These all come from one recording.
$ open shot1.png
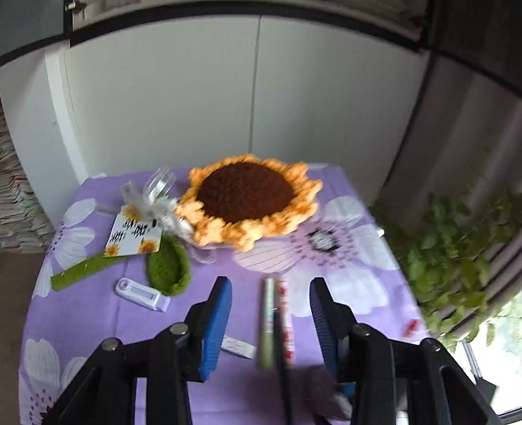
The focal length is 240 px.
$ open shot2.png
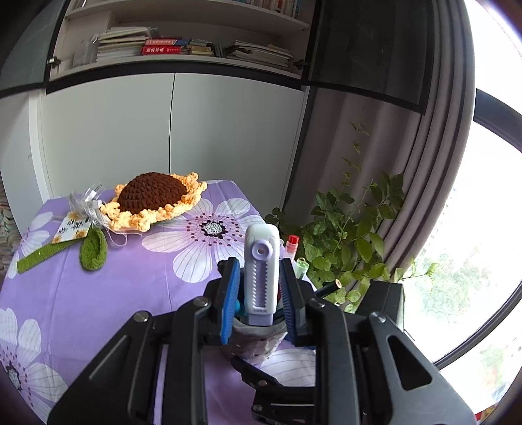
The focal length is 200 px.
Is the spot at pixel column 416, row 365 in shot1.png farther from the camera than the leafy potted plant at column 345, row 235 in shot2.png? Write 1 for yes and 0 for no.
0
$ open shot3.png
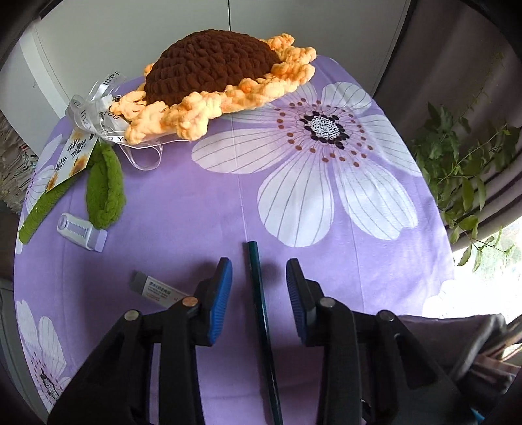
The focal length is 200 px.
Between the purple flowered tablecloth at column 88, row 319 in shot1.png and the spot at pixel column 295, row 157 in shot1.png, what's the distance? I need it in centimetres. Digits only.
67.6
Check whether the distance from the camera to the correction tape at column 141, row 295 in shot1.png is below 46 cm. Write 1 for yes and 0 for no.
1
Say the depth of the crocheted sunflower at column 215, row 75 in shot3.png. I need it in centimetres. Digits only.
12.2
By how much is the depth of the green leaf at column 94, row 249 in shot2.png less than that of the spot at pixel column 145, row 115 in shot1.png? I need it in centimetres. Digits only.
31.9
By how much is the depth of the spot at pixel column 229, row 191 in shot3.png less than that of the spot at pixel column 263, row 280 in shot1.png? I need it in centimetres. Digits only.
14.4
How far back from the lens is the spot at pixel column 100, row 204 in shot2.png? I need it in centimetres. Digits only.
26.6
